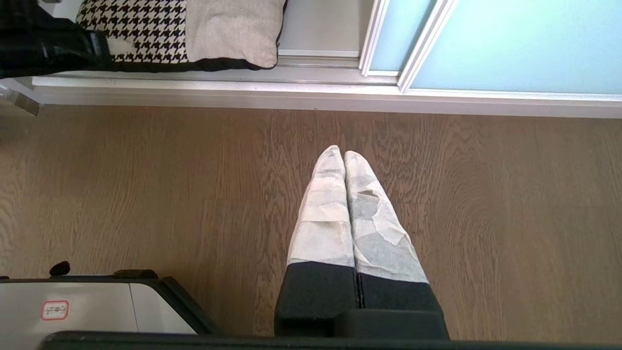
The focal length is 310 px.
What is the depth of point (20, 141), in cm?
75.9
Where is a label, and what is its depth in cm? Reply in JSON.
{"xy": [55, 309], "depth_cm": 42.0}
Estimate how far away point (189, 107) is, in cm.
79.2
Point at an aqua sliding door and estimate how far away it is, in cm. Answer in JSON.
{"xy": [510, 43], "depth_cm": 55.7}
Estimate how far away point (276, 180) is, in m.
0.749
